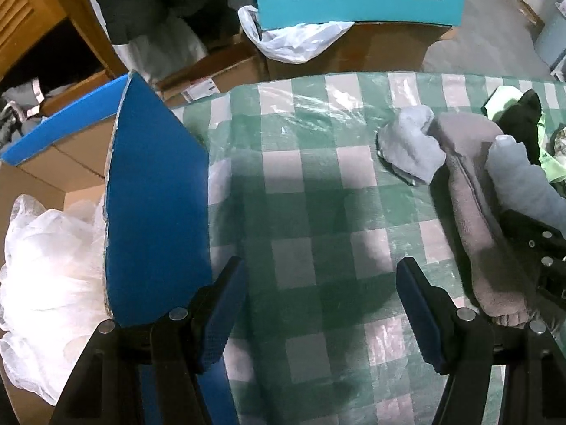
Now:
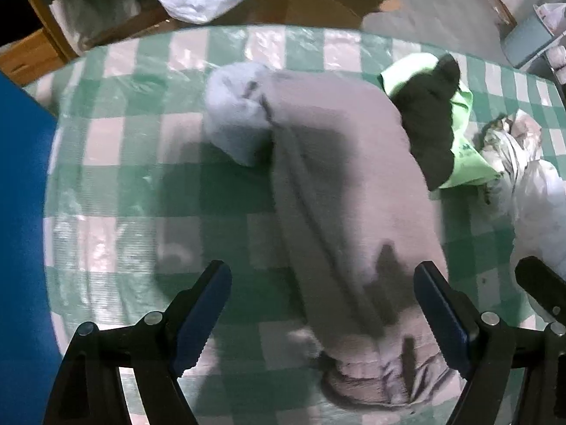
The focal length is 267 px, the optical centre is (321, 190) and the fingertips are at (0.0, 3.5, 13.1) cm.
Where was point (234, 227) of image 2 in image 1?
[412, 233]
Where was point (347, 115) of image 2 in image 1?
[496, 144]
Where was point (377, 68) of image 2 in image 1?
[479, 101]
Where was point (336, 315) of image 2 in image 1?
[502, 283]
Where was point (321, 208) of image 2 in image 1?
[491, 212]
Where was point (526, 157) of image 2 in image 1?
out of view
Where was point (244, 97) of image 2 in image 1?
[426, 133]
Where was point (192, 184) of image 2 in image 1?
[375, 203]
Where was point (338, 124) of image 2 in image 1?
[492, 151]
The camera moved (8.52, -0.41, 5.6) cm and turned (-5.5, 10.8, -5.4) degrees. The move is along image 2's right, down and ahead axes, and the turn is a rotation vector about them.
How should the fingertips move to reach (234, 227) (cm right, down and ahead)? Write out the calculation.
Match in image 1: (412, 233)
Lens distortion: too large to triangulate
Depth ≈ 15.8 cm
Right of the camera ≈ -5.4 cm
Down from the camera ≈ 2.2 cm
From the fingertips = (right, down, depth) − fingertips = (-5.4, 2.2, 15.8) − (0.0, 3.5, 13.1) = (-5.4, -1.3, 2.7) cm
Is that point where the fingertips would close? no
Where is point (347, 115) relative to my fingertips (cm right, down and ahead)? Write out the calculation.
Match in image 1: (496, 144)
Lens distortion: too large to triangulate
Depth ≈ 14.2 cm
Right of the camera = (x − centre x) × depth / focal length = (347 − 321) × 14.2 / 267 = 1.4 cm
Down from the camera = (y − centre y) × depth / focal length = (115 − 190) × 14.2 / 267 = -4.0 cm
From the fingertips = (right, down, depth) − fingertips = (1.4, -4.0, 14.2) − (0.0, 3.5, 13.1) = (1.4, -7.5, 1.1) cm
Is that point where the fingertips would close? no
